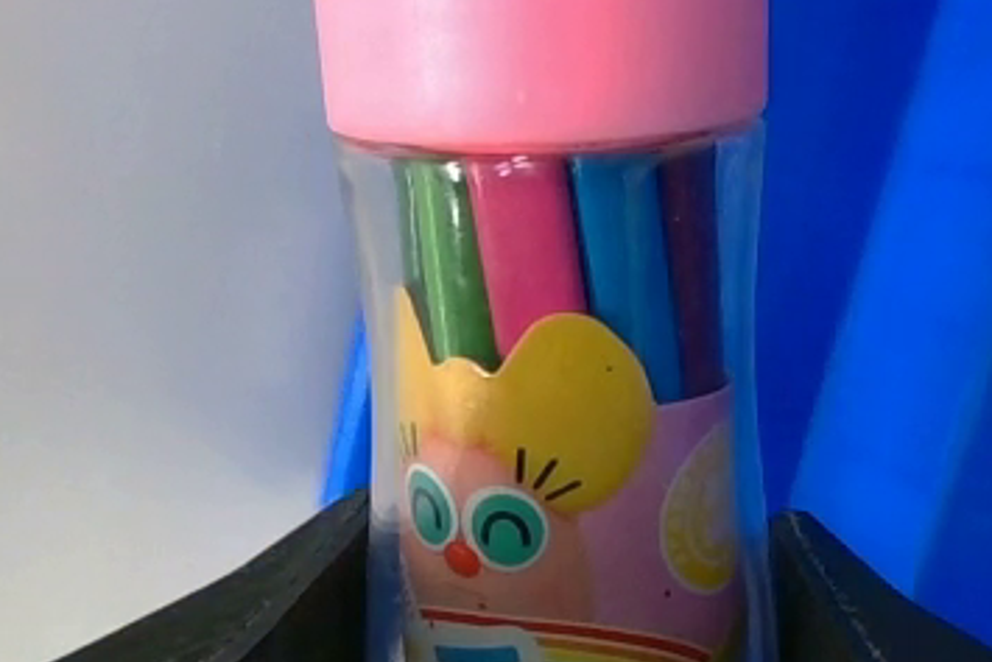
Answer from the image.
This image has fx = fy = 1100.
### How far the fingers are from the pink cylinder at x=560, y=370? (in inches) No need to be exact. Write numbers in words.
two inches

